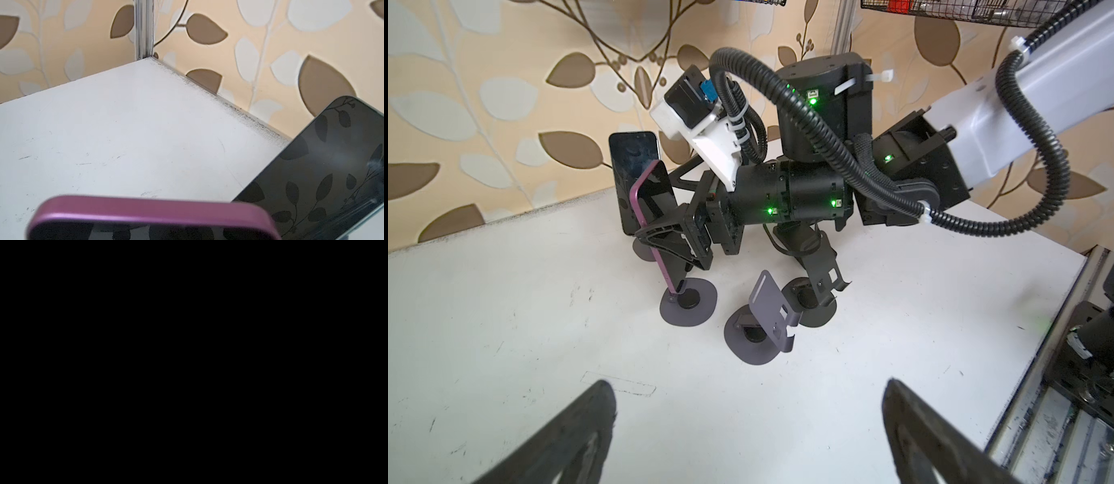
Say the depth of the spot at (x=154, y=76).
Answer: 538 mm
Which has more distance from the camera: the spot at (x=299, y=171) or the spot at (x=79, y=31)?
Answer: the spot at (x=79, y=31)
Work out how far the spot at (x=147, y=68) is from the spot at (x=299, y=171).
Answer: 437 mm
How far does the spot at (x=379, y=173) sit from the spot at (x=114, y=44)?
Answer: 576 mm
